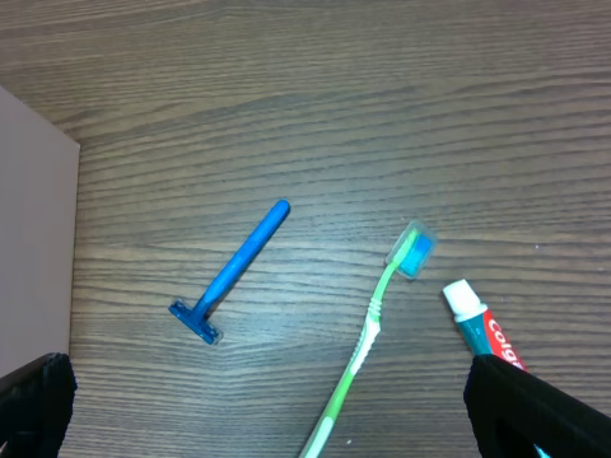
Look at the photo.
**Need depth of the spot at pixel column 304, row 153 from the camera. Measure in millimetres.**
321

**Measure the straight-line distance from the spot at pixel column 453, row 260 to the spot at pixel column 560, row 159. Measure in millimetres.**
108

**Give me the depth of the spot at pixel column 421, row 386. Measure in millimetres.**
279

